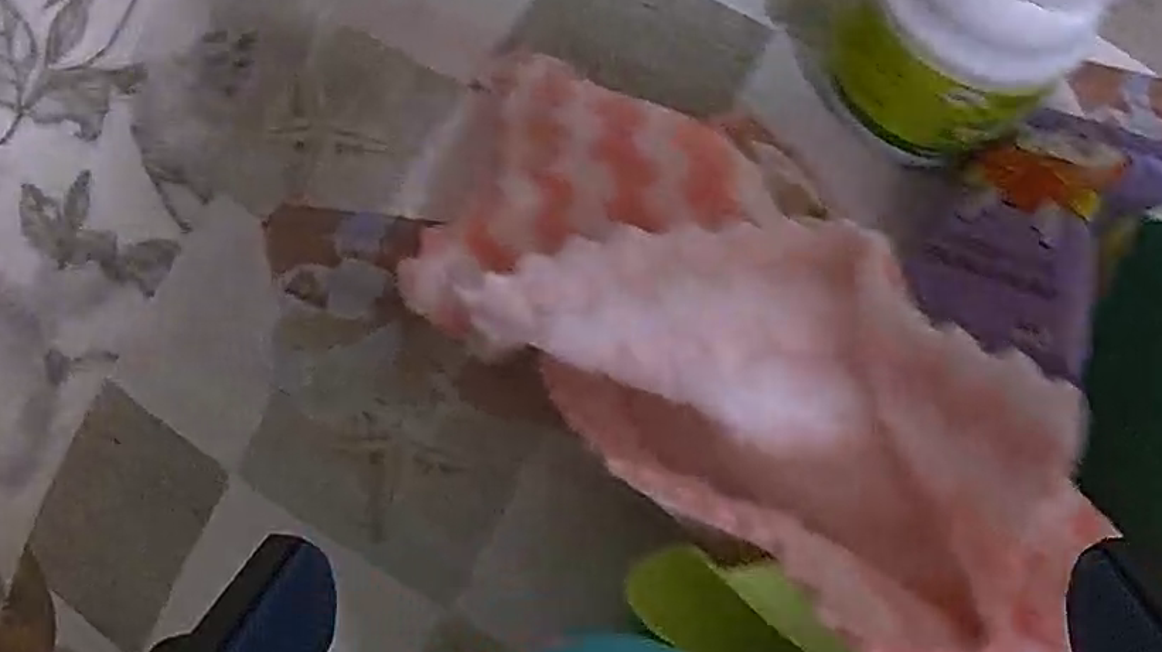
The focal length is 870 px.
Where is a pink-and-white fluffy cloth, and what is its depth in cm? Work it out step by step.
Location: (750, 361)
Edges: (724, 531), (908, 294)
Size in the image = sqrt((908 - 724)**2 + (531 - 294)**2) = 300 px
Actual size ~ 5.3 cm
Distance = focal length * actual size / size in the image = 870 * 5.3 / 300 = 15.4 cm
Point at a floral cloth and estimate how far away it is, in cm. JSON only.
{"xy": [43, 48], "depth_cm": 22.4}
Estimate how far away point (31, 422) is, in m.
0.194
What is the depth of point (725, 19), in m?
0.246
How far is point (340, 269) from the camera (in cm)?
21.6
